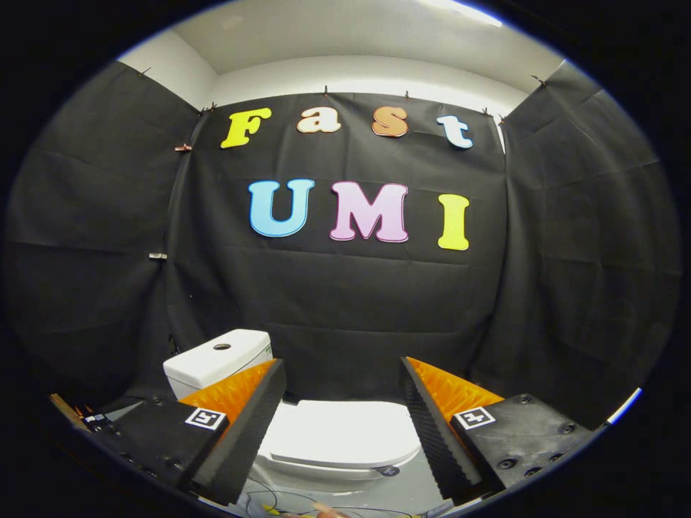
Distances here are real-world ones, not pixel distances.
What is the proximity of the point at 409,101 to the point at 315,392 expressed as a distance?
197.7 centimetres

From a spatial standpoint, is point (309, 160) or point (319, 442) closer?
point (319, 442)

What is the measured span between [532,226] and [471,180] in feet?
1.345

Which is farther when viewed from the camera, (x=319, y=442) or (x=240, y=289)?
(x=240, y=289)

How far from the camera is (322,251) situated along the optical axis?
991mm

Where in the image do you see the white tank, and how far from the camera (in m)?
(217,360), 0.376 m

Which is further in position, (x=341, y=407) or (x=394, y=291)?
(x=394, y=291)

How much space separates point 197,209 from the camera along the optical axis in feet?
3.341

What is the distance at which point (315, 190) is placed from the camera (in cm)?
103.4

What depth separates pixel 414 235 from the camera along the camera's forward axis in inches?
39.40

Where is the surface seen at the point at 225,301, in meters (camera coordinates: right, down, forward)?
(-0.557, 0.219, 0.980)

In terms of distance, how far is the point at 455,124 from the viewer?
110.5cm

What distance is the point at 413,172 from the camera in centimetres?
104.9

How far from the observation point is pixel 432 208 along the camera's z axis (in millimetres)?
1019

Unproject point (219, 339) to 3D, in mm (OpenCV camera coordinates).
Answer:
(-326, 235, 511)

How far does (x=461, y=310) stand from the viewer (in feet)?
3.161

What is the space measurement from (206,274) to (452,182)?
1.303 meters

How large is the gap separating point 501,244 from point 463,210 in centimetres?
27.9

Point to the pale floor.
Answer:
(415,493)
